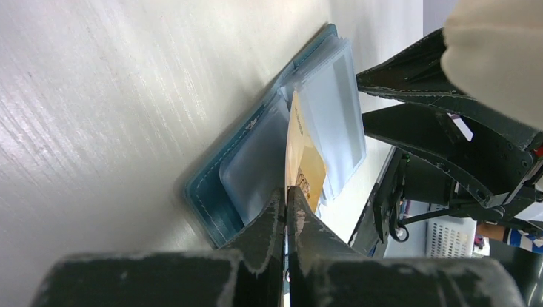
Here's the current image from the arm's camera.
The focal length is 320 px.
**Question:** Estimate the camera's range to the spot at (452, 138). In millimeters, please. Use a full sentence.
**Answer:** The camera is separated from the spot at (452, 138) by 239 millimeters.

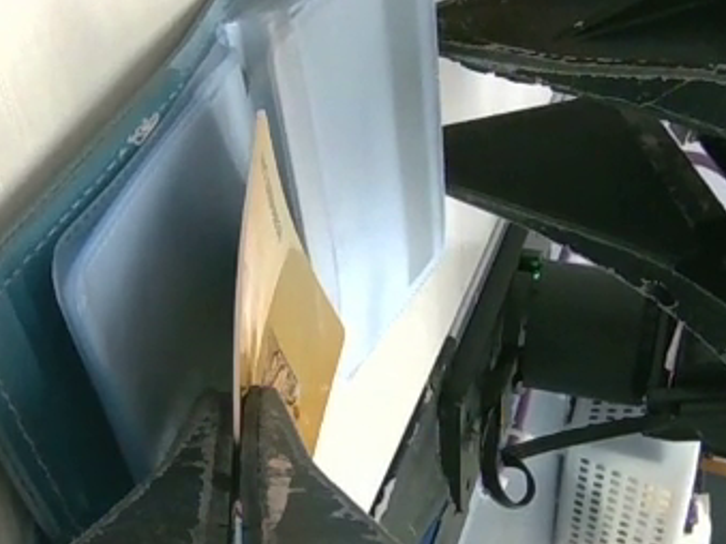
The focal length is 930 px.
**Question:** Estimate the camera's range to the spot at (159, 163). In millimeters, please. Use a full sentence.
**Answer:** The camera is separated from the spot at (159, 163) by 132 millimeters.

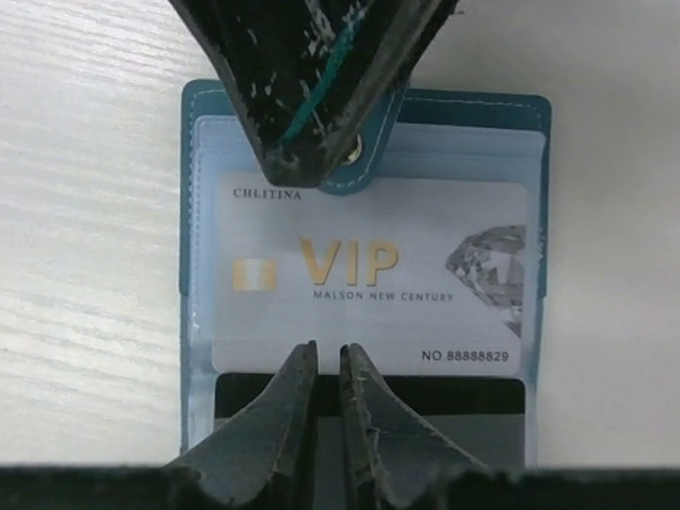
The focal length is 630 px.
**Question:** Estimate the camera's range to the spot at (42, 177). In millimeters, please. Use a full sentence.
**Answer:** The camera is separated from the spot at (42, 177) by 169 millimeters.

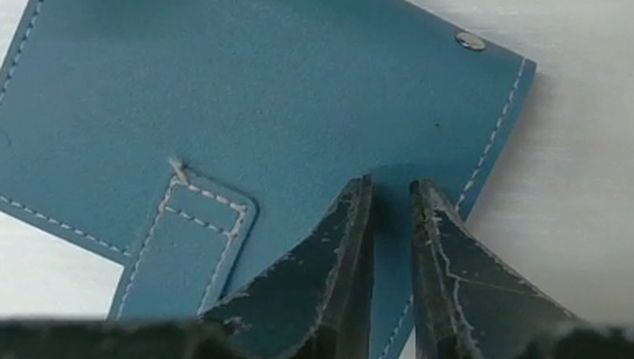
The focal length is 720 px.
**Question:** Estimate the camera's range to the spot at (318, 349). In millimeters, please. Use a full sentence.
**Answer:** The camera is separated from the spot at (318, 349) by 70 millimeters.

